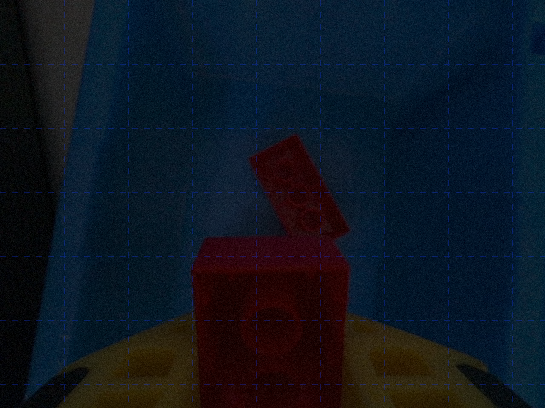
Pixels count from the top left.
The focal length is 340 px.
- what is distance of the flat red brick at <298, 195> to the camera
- About 7.5 inches from the camera.
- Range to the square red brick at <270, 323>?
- Close to 2.7 inches.
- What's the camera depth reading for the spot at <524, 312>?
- The spot at <524, 312> sits about 4.0 inches away.
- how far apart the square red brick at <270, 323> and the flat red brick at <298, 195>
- I'd say 5.0 inches.
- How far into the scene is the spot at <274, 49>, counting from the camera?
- Its depth is about 6.9 inches.
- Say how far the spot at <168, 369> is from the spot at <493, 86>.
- Best guess: 5.5 inches.
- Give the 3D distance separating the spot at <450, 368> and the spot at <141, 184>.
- About 4.8 inches, straight-line.
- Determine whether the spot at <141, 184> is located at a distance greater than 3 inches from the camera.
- Yes.
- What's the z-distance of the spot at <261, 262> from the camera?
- The spot at <261, 262> sits about 2.7 inches away.
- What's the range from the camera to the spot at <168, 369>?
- Looks like 2.7 inches.
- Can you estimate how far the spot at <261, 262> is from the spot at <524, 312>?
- Best guess: 3.5 inches.
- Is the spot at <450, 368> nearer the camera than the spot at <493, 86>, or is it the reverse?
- The spot at <450, 368> is closer to the camera.
